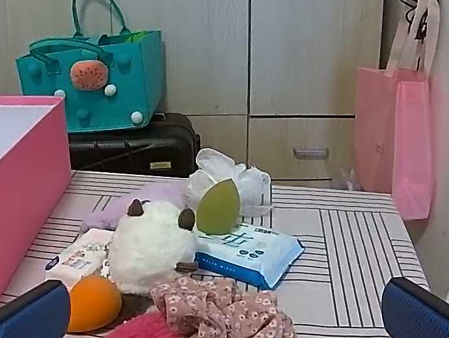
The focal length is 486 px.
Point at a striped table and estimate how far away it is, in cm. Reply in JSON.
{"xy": [345, 244], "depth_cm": 48.0}
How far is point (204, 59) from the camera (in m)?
1.222
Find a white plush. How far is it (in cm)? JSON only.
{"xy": [151, 244], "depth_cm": 37.5}
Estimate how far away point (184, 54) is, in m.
1.217
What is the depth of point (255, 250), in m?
0.432
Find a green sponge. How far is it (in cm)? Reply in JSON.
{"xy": [219, 211], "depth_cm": 46.1}
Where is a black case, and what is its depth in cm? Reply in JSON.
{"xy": [137, 146], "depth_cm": 108.7}
